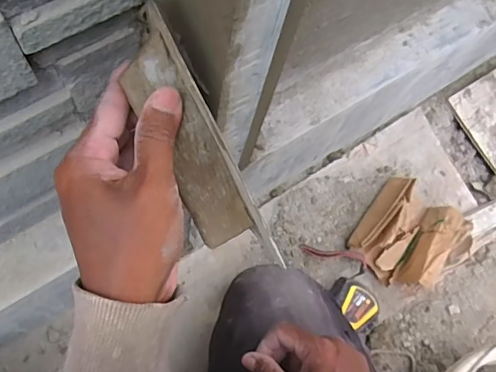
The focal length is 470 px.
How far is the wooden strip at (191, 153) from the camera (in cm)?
26.9
